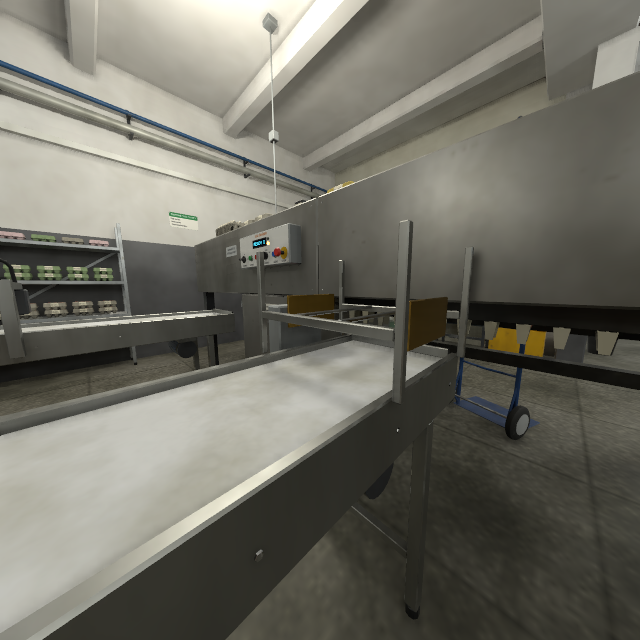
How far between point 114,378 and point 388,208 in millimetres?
2873

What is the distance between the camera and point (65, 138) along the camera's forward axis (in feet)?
7.69

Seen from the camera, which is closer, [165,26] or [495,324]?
[495,324]

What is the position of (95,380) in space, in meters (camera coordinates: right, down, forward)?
(-2.158, 0.581, 2.251)

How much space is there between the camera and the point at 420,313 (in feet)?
1.49

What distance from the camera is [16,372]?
227.4 centimetres

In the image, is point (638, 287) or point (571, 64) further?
point (571, 64)

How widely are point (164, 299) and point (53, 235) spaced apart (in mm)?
1121

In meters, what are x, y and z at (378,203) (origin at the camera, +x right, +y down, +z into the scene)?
(0.192, -0.383, 0.770)

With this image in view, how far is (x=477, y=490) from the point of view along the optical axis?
1.02 meters

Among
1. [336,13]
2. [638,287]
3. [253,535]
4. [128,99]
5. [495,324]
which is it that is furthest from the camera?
[128,99]

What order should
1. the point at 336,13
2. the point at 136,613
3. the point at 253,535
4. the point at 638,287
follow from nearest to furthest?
the point at 136,613 < the point at 253,535 < the point at 638,287 < the point at 336,13

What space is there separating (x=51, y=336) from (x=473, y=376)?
9.881 ft

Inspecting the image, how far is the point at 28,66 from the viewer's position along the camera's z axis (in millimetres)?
2149

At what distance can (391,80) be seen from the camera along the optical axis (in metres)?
2.73

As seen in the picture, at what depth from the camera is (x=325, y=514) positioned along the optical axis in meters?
0.30

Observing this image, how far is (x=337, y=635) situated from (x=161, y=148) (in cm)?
421.8

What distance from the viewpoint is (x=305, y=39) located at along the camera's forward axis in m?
2.09

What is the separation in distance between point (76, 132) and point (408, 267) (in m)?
3.80

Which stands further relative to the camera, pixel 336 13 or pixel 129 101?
pixel 129 101

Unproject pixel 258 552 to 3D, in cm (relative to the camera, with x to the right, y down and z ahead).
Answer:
(-5.9, 22.4, 22.6)

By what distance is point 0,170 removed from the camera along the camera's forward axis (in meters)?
2.10

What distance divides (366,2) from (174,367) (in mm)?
3660
